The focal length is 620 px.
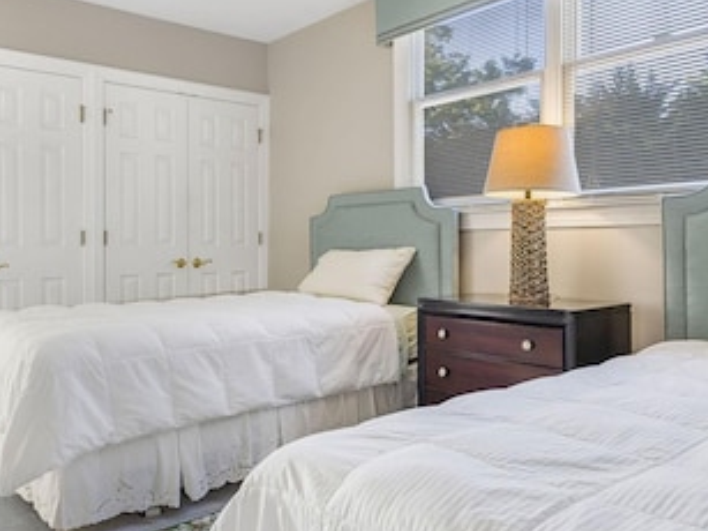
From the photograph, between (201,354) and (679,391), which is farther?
(201,354)

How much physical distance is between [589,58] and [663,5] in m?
0.34

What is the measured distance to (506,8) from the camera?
3.42 meters

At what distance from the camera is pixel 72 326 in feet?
7.48

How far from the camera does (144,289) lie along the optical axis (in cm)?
400

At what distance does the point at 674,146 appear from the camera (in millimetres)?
2908

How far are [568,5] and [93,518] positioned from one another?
307cm

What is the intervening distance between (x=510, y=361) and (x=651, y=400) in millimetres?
1196

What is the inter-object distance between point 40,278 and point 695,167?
3.34m

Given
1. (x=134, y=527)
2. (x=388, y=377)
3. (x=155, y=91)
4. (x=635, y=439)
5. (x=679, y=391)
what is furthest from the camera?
(x=155, y=91)

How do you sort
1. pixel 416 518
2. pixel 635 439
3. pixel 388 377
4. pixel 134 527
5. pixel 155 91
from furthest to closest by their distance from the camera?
pixel 155 91
pixel 388 377
pixel 134 527
pixel 635 439
pixel 416 518

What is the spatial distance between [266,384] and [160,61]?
8.53 ft

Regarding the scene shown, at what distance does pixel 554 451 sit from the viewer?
1.15m

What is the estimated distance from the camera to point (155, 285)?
4068 mm

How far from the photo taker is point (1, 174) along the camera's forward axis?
3.29 m

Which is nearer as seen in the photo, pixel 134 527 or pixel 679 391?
pixel 679 391

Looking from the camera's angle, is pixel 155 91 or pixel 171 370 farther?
pixel 155 91

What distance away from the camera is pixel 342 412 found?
3096 mm

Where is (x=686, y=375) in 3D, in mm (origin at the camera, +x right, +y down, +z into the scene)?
(811, 273, 1796)

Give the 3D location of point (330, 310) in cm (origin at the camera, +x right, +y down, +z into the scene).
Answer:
(-14, 21, 306)

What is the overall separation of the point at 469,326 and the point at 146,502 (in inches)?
59.7

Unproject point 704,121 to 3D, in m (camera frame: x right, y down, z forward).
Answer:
(1.37, -0.59, 2.84)

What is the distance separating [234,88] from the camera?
178 inches
